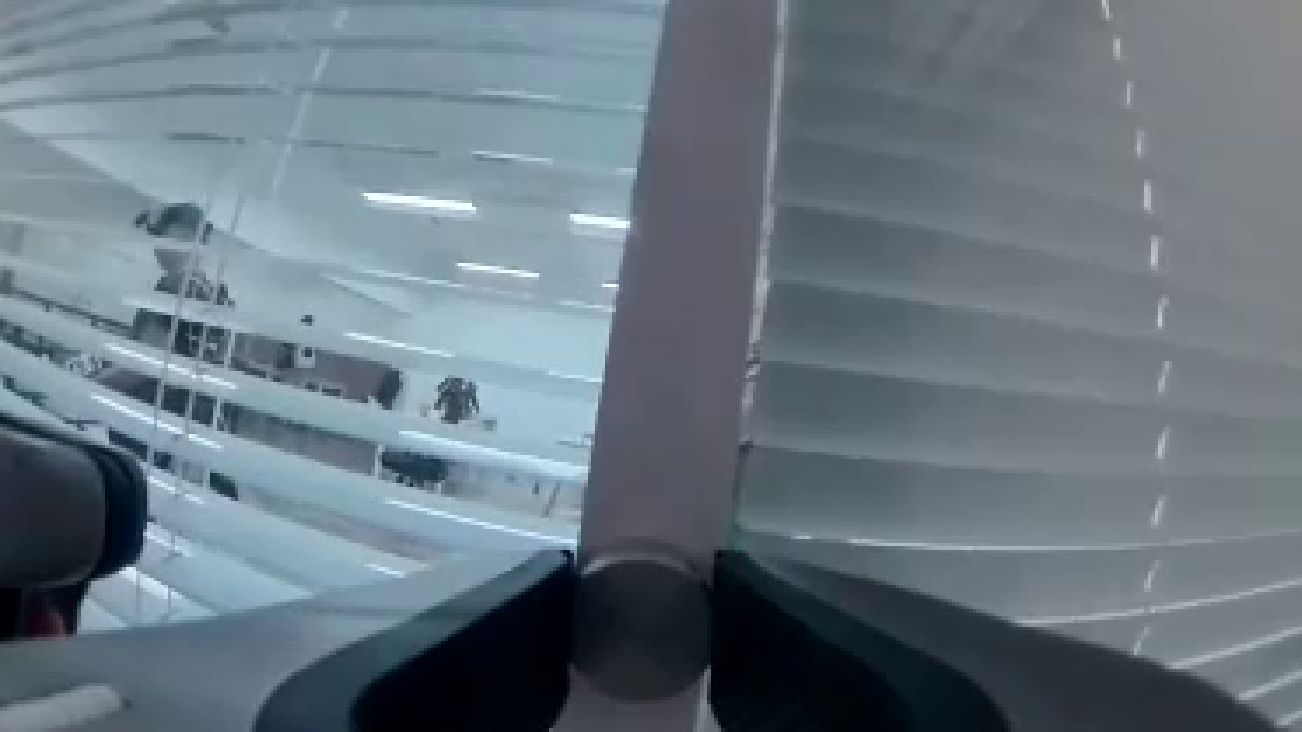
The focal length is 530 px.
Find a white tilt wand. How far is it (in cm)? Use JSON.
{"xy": [670, 253], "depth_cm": 11.5}
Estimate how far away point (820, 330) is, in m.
0.153
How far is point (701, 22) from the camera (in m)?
0.124
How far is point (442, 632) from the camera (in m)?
0.065
